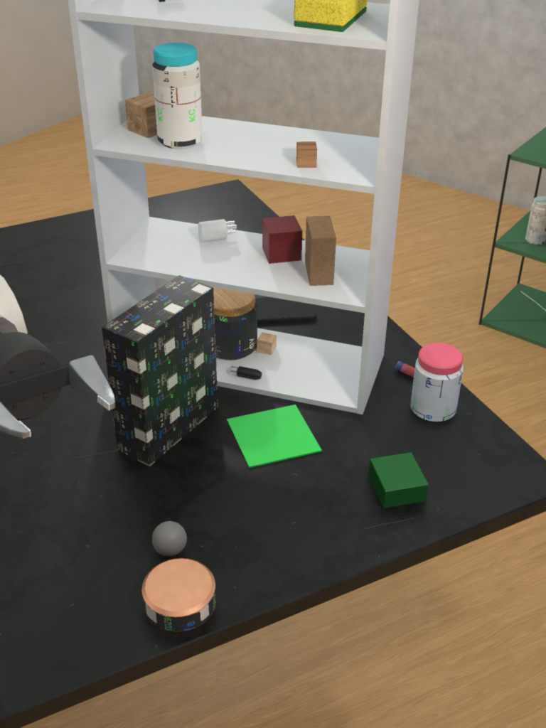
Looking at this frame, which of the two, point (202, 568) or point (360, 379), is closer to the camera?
point (202, 568)

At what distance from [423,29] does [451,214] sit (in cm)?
76.9

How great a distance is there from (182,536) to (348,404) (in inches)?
14.43

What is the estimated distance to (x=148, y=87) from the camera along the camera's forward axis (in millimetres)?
4803

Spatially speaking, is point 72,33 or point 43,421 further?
point 43,421

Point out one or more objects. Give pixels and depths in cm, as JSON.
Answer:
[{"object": "cube", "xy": [281, 239], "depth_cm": 130.5}, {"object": "block", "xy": [141, 114], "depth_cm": 123.2}]

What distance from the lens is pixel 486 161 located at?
382.0 centimetres

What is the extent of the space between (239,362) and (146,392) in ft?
0.92

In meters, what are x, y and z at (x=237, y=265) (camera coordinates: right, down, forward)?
(-0.053, -0.145, 1.320)

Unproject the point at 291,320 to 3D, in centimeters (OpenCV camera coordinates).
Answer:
(3.1, -7.5, 153.7)

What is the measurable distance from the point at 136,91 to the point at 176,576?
27.88 inches

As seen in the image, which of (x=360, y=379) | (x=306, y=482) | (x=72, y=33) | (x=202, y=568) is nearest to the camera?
(x=202, y=568)

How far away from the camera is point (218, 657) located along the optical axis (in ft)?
6.61

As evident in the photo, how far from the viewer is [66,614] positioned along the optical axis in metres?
1.04

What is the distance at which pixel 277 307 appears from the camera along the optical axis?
5.123ft

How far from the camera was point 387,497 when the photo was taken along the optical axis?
1.17m

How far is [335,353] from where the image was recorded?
1.45 meters

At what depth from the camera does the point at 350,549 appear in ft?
3.69
